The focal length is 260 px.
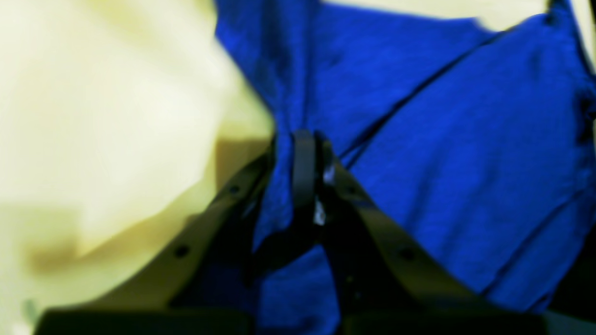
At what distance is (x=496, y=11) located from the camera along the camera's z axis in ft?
0.734

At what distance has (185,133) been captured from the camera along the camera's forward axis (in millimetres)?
109

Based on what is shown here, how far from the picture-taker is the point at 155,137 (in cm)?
10.4

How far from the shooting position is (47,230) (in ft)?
0.305

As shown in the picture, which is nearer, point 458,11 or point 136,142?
point 136,142

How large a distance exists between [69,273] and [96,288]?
0.036 feet

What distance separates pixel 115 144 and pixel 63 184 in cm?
2.2

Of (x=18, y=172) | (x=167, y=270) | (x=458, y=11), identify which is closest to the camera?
(x=167, y=270)

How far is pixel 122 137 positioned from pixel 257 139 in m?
0.054

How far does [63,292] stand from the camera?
3.82 inches

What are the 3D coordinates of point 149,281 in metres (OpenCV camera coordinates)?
(-0.032, 0.024, 0.055)

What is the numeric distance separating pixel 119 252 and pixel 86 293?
19 millimetres

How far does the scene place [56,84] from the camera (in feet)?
0.302

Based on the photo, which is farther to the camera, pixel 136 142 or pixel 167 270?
pixel 136 142

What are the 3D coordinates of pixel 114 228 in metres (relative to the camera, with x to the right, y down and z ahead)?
(-0.072, 0.024, 0.102)

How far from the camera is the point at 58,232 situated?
0.310ft

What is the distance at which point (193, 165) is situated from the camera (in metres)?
0.112

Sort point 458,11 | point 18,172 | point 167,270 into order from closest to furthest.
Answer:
1. point 167,270
2. point 18,172
3. point 458,11

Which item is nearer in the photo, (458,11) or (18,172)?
(18,172)

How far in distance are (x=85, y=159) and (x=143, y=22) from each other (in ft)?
0.189

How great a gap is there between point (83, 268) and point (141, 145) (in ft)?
0.170

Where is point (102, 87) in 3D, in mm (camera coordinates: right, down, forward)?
(-73, -30, 98)

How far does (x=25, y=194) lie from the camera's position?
0.089 meters
